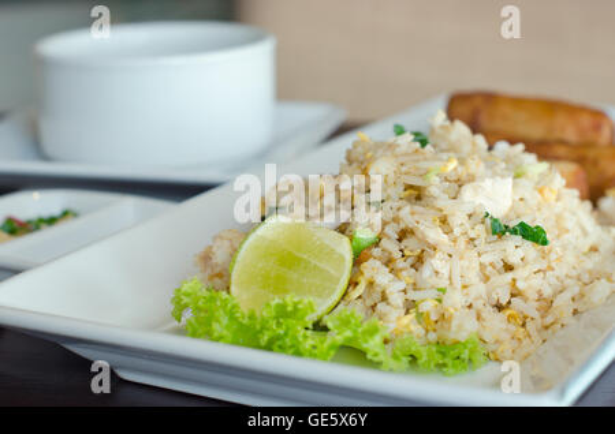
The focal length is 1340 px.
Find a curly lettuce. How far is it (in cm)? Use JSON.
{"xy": [312, 336], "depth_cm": 45.1}
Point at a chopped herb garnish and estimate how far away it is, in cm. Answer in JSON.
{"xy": [520, 231], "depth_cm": 49.9}
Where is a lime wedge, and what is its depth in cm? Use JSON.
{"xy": [291, 265], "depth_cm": 47.8}
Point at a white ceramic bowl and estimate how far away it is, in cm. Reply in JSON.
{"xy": [157, 93], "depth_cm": 70.5}
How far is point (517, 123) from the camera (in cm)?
73.3
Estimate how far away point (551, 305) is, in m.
0.493
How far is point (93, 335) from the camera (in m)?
0.432
